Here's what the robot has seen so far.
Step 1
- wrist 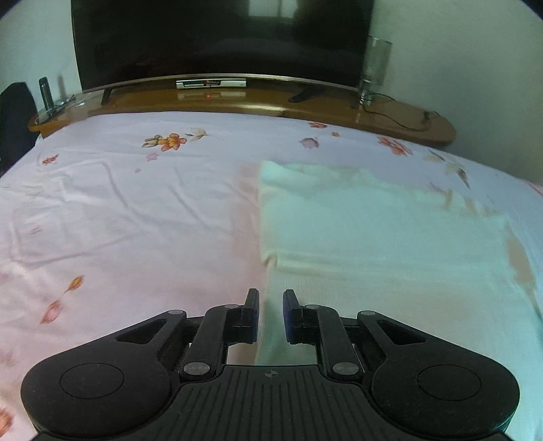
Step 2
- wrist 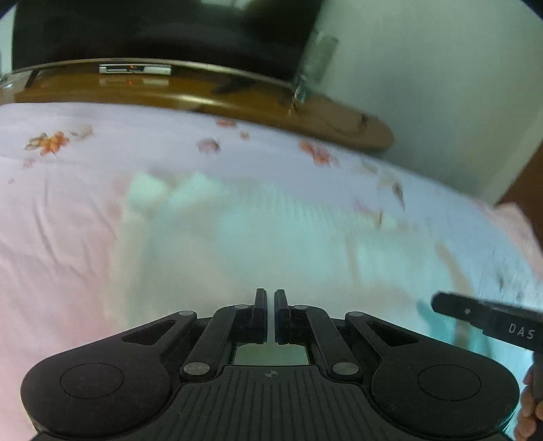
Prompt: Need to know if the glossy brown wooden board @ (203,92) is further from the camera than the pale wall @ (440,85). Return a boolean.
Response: False

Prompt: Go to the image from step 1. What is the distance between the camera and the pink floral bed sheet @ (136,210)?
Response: Around 245 mm.

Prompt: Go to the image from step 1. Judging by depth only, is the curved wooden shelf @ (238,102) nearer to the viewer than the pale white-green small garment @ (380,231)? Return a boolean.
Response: False

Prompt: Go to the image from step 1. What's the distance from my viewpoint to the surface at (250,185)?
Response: Approximately 291 mm.

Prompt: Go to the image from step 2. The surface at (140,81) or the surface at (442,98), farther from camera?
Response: My answer is the surface at (442,98).

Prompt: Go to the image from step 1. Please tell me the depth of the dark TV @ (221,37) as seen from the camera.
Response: Approximately 652 mm.

